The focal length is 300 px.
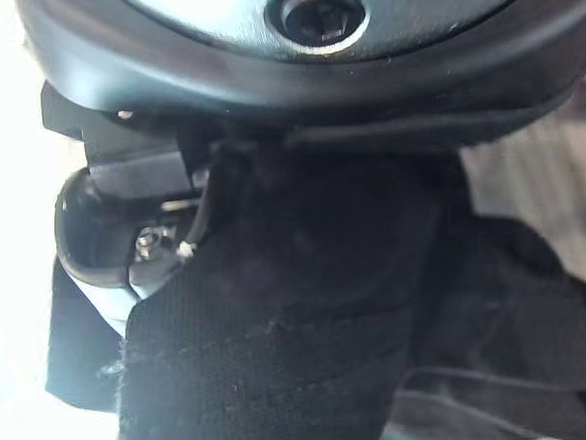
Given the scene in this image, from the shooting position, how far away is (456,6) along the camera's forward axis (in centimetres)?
3.5

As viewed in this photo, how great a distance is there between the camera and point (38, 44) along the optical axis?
41 millimetres

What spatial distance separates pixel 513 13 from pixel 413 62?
12 millimetres

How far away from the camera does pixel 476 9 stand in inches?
1.37

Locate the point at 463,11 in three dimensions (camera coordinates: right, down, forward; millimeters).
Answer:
(20, -25, 35)

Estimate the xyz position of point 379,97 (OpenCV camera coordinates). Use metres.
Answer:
(0.012, -0.017, 0.042)

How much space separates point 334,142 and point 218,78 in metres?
0.024

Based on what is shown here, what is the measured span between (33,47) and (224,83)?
0.030 metres

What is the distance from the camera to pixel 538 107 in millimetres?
48

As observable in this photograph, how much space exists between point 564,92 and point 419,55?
28 millimetres

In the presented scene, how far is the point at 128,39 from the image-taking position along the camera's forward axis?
36 mm

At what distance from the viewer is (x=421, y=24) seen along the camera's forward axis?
0.119ft

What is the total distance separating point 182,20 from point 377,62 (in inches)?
0.98

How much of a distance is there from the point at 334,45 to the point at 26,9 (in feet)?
0.127

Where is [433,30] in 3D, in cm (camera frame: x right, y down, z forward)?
(1.7, -2.3, 3.7)

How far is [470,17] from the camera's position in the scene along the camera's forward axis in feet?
0.117

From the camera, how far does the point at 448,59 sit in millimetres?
38

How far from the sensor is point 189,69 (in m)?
0.039
